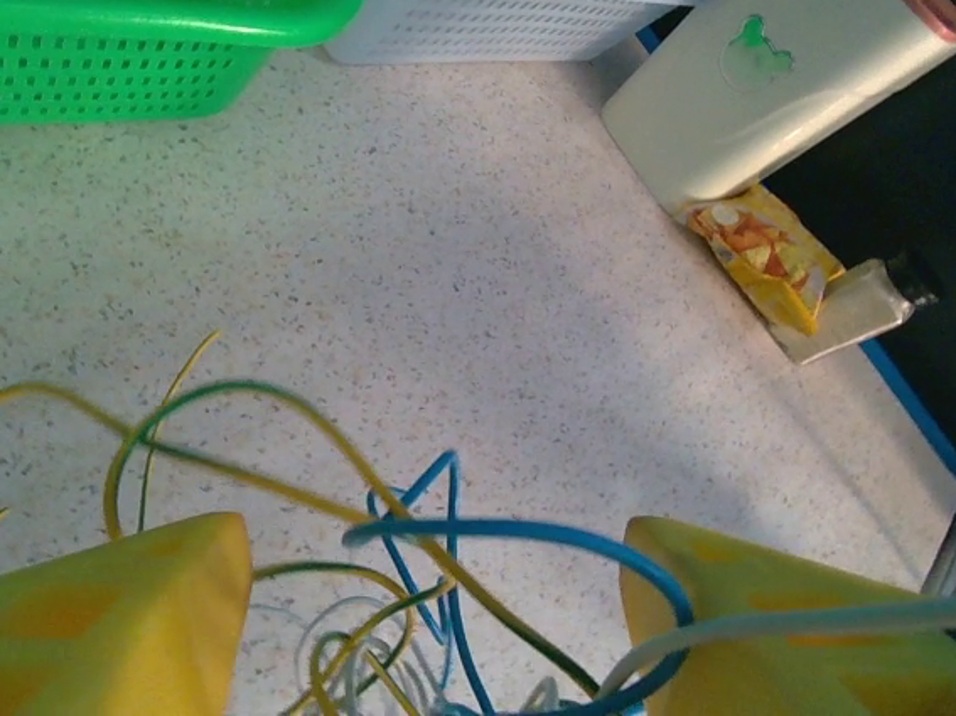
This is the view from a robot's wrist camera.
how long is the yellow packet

105 millimetres.

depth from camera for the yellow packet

481 millimetres.

